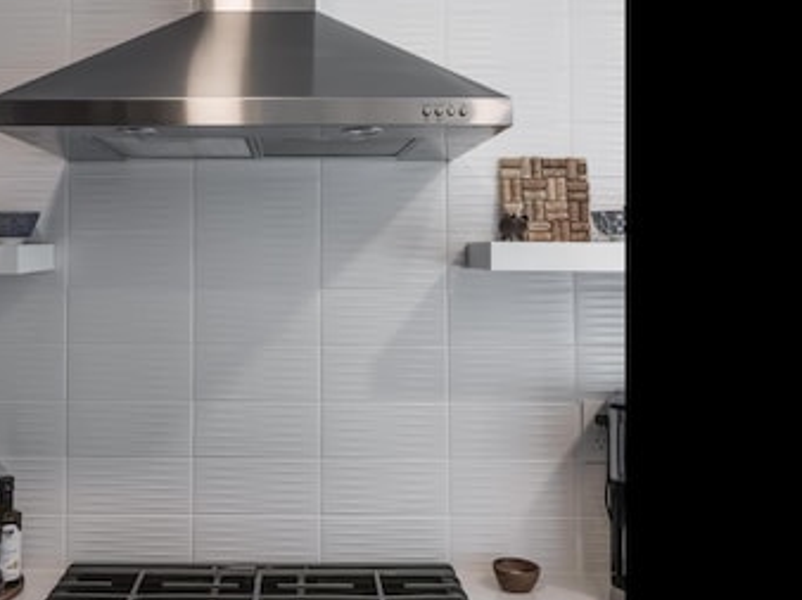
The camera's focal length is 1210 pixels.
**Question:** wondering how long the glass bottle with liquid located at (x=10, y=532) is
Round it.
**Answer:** 0.2 m

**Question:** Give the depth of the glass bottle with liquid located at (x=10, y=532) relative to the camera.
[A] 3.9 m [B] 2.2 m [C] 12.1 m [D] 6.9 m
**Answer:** [B]

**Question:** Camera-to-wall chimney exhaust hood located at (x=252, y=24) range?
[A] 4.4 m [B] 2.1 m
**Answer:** [B]

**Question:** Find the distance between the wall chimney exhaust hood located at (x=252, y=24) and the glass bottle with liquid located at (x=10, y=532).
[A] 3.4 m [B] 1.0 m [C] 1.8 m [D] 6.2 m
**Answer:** [B]

